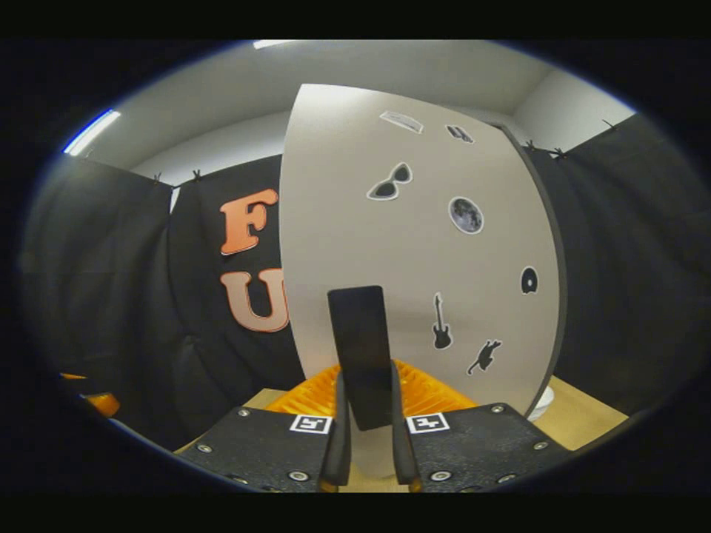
Which one is less deep in the scene, the spot at (249, 208) or the pale cabinet door at (411, 252)?
pale cabinet door at (411, 252)
Tell me how far it is between the pale cabinet door at (411, 252) and the spot at (227, 117). I need it in centimetres. Roughly is fine. Leave out the unit.
260
Could you check which is nearer to the camera, the spot at (335, 411) or the spot at (501, 383)?
spot at (335, 411)
Estimate the camera's range to the spot at (248, 146). I need it in centimetres. Roughly is fine. Leave out the unit.
172
Compute the depth of the spot at (287, 379) in camera coordinates. I need it in centimetres. Roughly is fine. Leave out the unit.
90
In this image, is the spot at (218, 337) over 55 centimetres away from the camera? (Y/N)
Y.
Distance from camera to the spot at (227, 117): does it exceed 70 centimetres? (Y/N)
Y.
